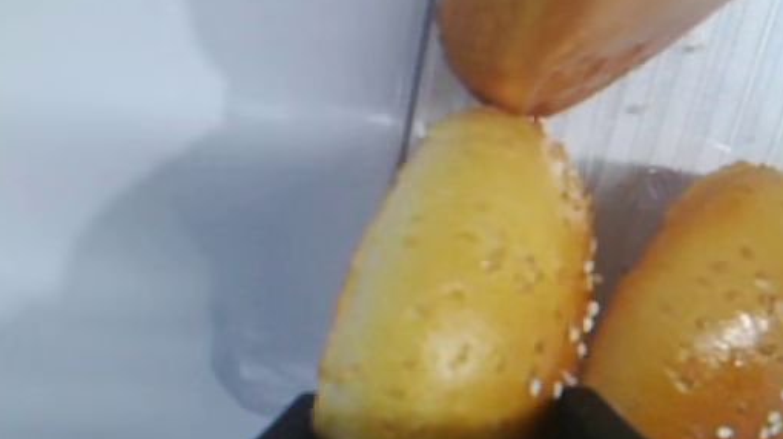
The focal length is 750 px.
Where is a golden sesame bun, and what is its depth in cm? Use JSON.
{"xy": [459, 289], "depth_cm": 9.7}
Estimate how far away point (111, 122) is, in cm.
16.5
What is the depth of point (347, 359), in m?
0.099
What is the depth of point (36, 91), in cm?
16.2
